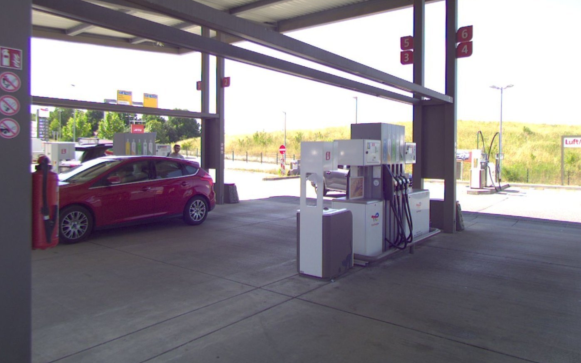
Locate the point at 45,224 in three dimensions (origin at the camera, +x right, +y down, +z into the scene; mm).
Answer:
(-3868, 651, 6632)

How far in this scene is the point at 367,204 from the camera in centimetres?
580

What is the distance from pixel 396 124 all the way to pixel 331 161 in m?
1.90

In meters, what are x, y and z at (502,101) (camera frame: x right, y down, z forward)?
(11.23, -4.05, 21.60)

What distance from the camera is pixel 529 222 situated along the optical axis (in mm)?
10138

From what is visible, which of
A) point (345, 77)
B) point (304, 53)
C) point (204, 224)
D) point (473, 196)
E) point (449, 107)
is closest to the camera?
point (304, 53)

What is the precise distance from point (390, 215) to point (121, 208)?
4.79 m

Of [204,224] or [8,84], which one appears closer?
[8,84]

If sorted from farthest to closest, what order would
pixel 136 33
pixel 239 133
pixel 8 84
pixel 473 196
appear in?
1. pixel 239 133
2. pixel 473 196
3. pixel 136 33
4. pixel 8 84

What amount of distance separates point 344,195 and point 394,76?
185 cm

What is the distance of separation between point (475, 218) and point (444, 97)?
4.06 meters

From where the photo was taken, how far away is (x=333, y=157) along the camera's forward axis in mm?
5232

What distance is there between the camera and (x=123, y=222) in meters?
7.68

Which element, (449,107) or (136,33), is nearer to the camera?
(136,33)

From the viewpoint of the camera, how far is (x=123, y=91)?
5671 cm

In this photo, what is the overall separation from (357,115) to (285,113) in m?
8.64

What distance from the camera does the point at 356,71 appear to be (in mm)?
5248

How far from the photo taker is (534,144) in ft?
147

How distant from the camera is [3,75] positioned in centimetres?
207

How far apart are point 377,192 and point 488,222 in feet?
16.7

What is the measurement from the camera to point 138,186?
25.8 feet

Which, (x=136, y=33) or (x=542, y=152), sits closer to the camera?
(x=136, y=33)

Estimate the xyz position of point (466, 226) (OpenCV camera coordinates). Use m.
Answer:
(3.80, 0.93, 8.98)
